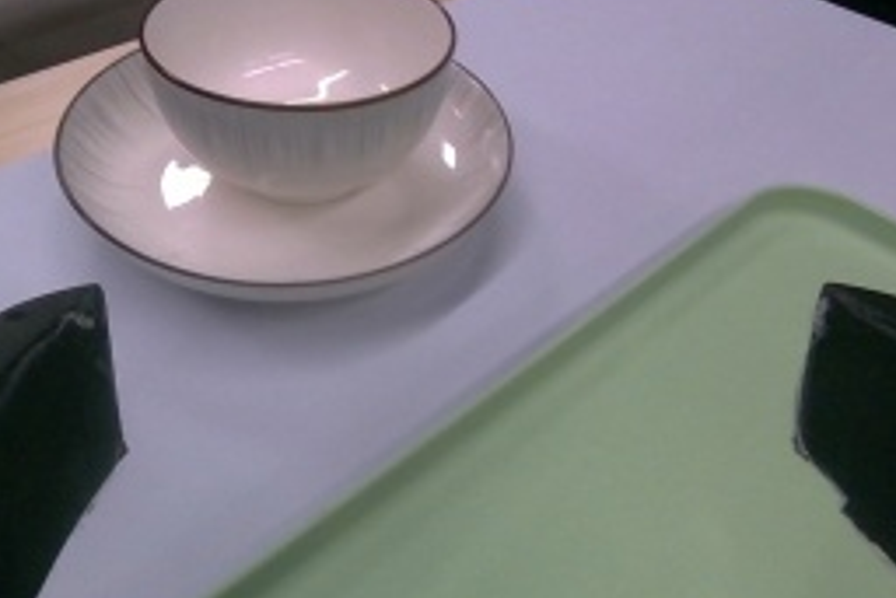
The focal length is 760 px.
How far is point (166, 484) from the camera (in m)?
0.23
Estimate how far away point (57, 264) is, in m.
0.29
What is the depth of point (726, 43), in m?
0.43
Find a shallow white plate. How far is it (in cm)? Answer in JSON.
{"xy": [246, 246], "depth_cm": 29.7}
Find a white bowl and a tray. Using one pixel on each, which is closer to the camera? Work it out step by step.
White bowl: at (299, 47), depth ≈ 32.5 cm
Tray: at (607, 536), depth ≈ 21.8 cm
Depths: 21.8 < 32.5
Answer: tray
